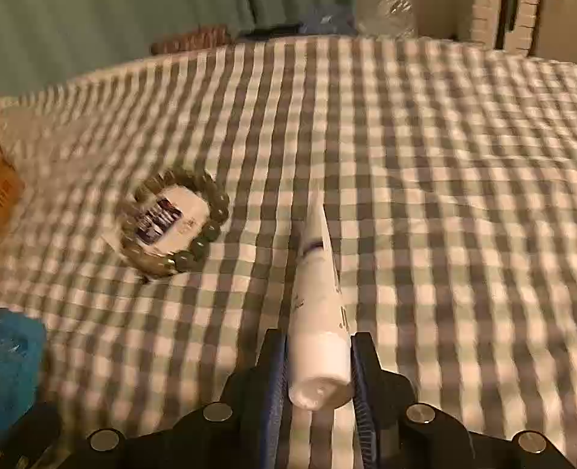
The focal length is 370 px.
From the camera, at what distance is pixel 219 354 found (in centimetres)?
16.6

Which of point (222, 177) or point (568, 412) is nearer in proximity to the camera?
point (568, 412)

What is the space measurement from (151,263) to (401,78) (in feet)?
0.713

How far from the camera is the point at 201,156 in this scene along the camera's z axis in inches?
9.76

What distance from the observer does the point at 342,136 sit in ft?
0.756

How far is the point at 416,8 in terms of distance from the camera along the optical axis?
4.723 ft

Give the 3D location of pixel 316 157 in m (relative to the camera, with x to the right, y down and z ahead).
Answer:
(0.017, -0.047, 0.224)

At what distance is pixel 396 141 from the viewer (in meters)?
0.222

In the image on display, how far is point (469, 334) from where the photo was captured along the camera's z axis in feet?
0.484

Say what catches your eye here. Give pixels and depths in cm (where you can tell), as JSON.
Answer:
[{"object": "small packet", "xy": [168, 220], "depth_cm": 21.8}, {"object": "checked bed cover", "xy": [500, 203], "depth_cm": 18.3}, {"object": "white tube", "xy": [318, 317]}]

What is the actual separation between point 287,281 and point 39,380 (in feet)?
0.527

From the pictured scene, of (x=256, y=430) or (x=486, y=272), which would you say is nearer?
(x=256, y=430)

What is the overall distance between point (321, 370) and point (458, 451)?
45mm

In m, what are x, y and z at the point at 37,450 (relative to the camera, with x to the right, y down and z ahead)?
(-0.100, 0.082, 0.102)

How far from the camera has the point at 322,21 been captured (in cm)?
129.0

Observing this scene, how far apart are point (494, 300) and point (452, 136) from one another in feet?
0.373

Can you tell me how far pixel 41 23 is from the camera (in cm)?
67.5

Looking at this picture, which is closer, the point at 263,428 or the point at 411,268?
the point at 263,428
